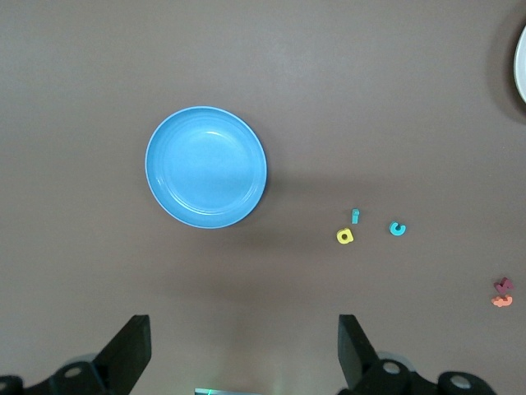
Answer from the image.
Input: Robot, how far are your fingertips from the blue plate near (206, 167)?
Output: Something like 40 centimetres.
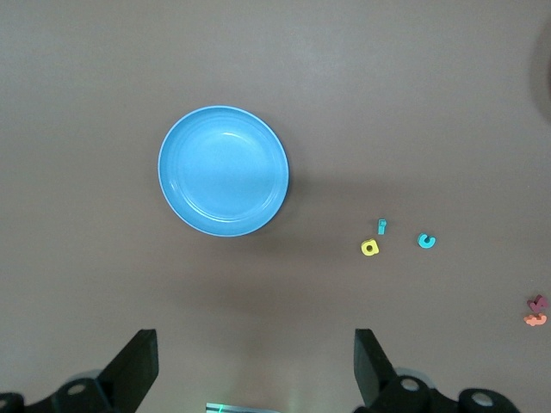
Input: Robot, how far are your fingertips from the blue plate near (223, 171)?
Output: Something like 38 centimetres.
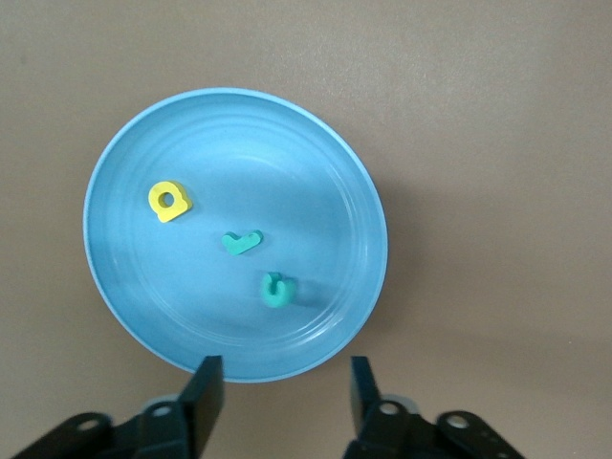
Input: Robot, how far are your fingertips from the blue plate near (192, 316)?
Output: Something like 14 centimetres.
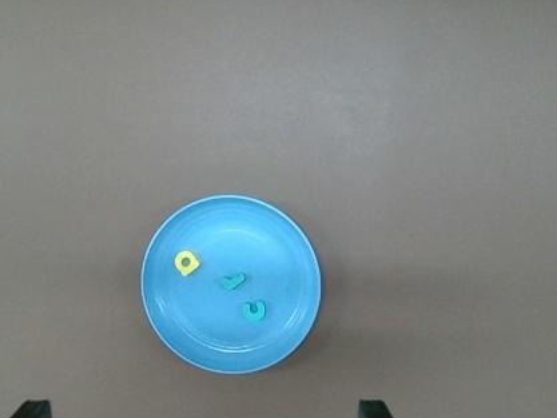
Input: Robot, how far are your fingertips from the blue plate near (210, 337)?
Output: Something like 44 centimetres.
